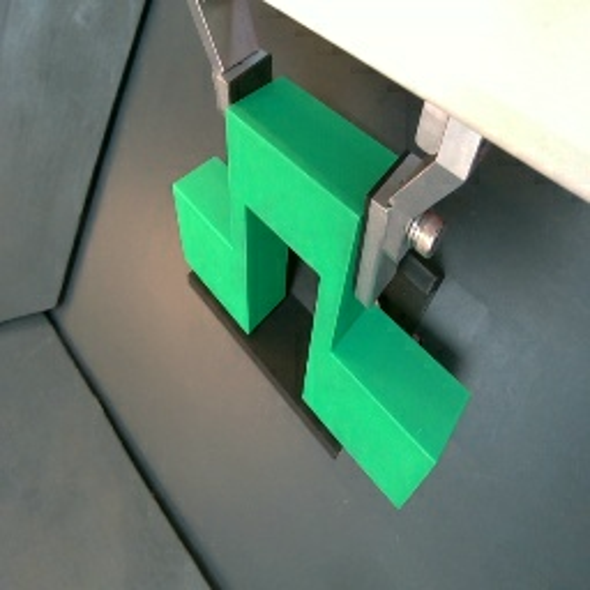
Please tell me the depth of the spot at pixel (137, 432) as seen from the camera.
Answer:
It's roughly 30.6 cm from the lens.
What's the straight distance from the spot at pixel (183, 100) over to the spot at pixel (397, 40)?
Answer:
They're about 23.3 cm apart.
Which lies at the greater depth: the spot at pixel (282, 459) or the spot at pixel (397, 40)?
Answer:
That's the spot at pixel (282, 459).
How far into the scene is the spot at pixel (515, 360), counting from the camera?
Answer:
The depth is 17.6 cm.
The spot at pixel (130, 376) or the spot at pixel (284, 441), farther from camera?
Answer:
The spot at pixel (130, 376) is more distant.
